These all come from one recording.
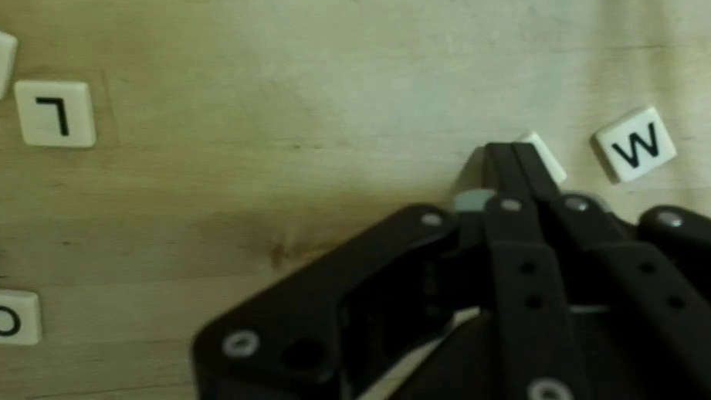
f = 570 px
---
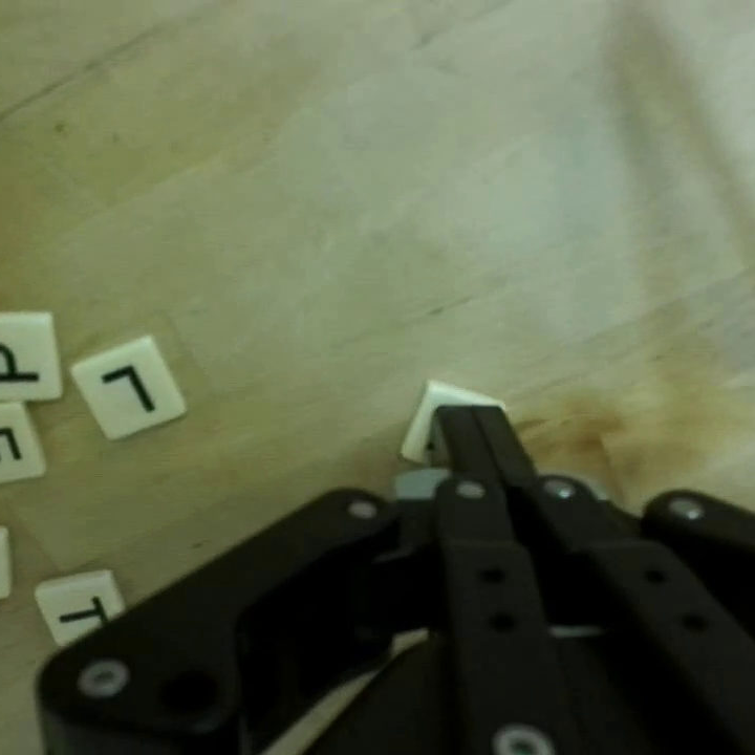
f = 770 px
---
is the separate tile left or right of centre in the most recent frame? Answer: Left
